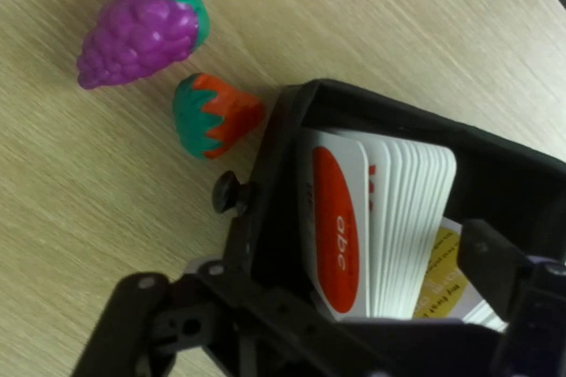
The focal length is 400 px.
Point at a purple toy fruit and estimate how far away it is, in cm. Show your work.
Pixel: (151, 31)
Opposite edges: (85, 38), (204, 38)
Size in pixels = 204 - 85 = 119 px
Actual size ≈ 5.7 cm
Depth = focal length * actual size / size in pixels = 400 * 5.7 / 119 = 19.2 cm
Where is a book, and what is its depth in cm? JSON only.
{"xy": [374, 180], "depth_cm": 15.4}
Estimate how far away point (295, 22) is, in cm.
23.5
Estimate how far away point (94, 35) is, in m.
0.192
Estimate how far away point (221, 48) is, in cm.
23.1
